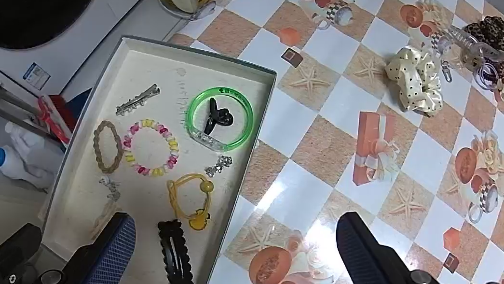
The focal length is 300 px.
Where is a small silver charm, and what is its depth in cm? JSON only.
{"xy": [128, 106], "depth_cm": 36.0}
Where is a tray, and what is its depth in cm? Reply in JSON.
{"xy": [139, 62], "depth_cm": 38.2}
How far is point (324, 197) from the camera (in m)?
0.328
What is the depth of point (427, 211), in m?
0.312
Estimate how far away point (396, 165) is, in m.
0.332
